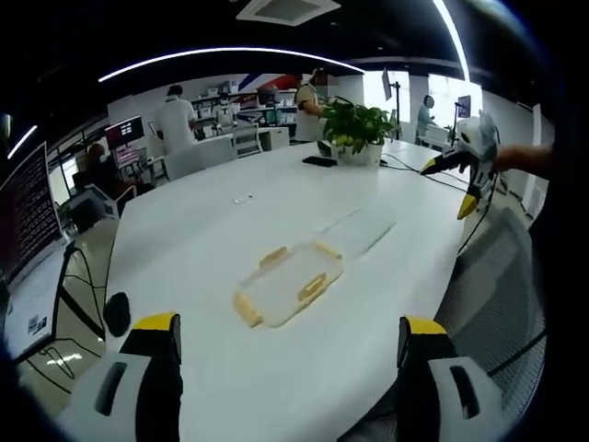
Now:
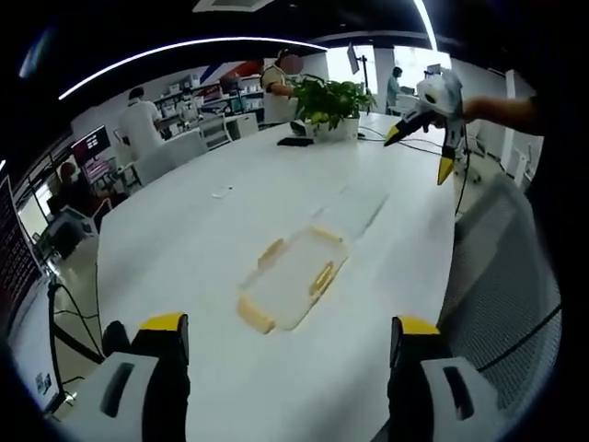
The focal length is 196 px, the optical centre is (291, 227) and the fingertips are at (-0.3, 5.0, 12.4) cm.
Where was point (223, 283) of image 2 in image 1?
[225, 278]
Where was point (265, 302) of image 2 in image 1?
[258, 300]
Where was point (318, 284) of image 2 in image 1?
[308, 291]
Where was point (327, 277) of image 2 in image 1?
[317, 287]
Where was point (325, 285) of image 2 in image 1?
[315, 295]
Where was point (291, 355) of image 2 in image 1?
[270, 349]
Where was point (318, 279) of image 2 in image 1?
[308, 287]
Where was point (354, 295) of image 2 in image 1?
[341, 306]
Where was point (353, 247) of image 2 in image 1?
[350, 264]
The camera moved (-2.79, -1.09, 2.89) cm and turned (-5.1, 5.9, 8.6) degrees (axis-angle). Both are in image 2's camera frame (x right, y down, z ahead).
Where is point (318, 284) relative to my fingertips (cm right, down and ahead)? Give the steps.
Match in image 1: (308, 291)
Lens distortion: small
With the camera's turn undone = (308, 291) rotated by (5.1, -5.9, -8.6) degrees = (295, 270)
Shift in x = 295 - 318 = -23 px
Pixels from centre = 295 - 291 = 4 px
Depth = (focal length · move right - pixels from centre · move ahead) / shift = (196 · (-2.79) - 4 · 2.89) / (-23) = (-546.84 - 11.56) / (-23) = -558.4 / (-23) = 24.3 cm
Right of the camera ≈ 3.5 cm
Down from the camera ≈ 7.3 cm
From the fingertips = (right, down, depth) - fingertips = (3.5, 7.3, 24.3) - (-0.3, 5.0, 12.4) = (3.8, 2.3, 11.9) cm
Would the fingertips close on that exact spot? no
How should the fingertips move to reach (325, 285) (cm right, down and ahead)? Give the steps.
Match in image 1: (315, 295)
Lens distortion: small
With the camera's turn undone = (315, 295) rotated by (5.1, -5.9, -8.6) degrees = (303, 273)
Shift in x = 303 - 325 = -22 px
Pixels from centre = 303 - 291 = 12 px
Depth = (focal length · move right - pixels from centre · move ahead) / shift = (196 · (-2.79) - 12 · 2.89) / (-22) = (-546.84 - 34.68) / (-22) = -581.52 / (-22) = 26.4 cm
Right of the camera ≈ 4.8 cm
Down from the camera ≈ 8.2 cm
From the fingertips = (right, down, depth) - fingertips = (4.8, 8.2, 26.4) - (-0.3, 5.0, 12.4) = (5.1, 3.2, 14.0) cm
Would the fingertips close on that exact spot? no
